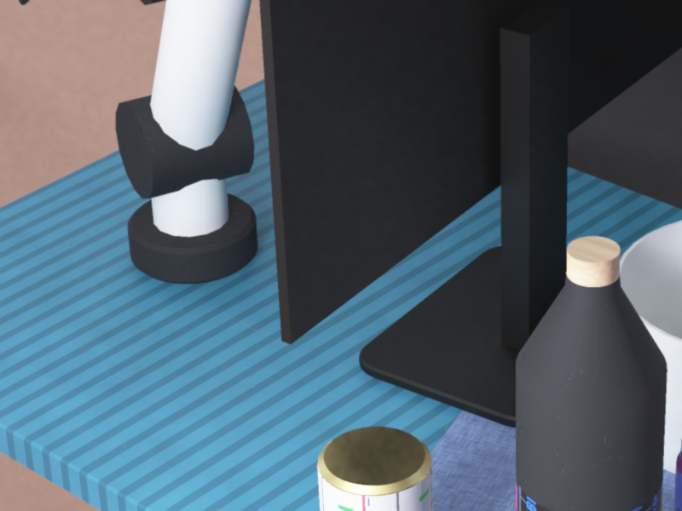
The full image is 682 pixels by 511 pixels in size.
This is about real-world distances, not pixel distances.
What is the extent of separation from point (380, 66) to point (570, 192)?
514 mm

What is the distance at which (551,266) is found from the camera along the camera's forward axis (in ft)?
5.54

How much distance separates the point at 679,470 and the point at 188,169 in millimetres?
547

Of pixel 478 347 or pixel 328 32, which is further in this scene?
pixel 478 347

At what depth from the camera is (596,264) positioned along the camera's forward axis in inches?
48.30

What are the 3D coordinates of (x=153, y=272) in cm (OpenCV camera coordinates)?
(-15.7, 1.4, 183.2)

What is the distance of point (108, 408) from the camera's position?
66.02 inches

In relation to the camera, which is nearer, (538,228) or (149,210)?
(538,228)

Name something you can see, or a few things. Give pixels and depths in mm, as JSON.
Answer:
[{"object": "bottle", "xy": [590, 396], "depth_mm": 1241}]

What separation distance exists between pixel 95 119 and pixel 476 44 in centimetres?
257.1

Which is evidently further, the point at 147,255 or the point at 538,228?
the point at 147,255

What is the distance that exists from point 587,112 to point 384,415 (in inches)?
11.55

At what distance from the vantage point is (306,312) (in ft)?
4.82

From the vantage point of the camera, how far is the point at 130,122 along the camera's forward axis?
1789 millimetres

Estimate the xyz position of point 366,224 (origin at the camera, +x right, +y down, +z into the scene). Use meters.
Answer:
(0.017, -0.021, 1.502)

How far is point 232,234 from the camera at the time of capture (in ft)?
6.00

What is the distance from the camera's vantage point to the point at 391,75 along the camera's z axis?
1.48 meters

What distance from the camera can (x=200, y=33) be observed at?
166.1 centimetres
